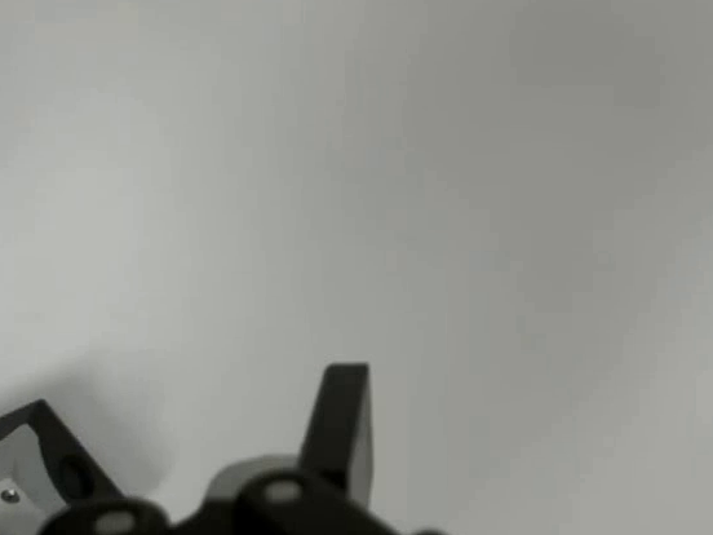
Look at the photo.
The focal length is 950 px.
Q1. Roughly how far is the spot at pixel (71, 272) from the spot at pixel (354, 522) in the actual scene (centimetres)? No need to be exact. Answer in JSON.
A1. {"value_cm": 39}

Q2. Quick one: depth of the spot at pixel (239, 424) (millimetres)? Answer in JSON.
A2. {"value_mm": 510}

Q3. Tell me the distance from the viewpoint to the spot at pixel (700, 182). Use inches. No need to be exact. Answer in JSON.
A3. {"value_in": 17}

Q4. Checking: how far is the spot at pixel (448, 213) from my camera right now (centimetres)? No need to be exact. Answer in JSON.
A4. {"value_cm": 45}

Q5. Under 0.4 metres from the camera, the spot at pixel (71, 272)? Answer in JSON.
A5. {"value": false}

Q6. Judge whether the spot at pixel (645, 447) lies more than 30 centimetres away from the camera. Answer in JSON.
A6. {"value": true}

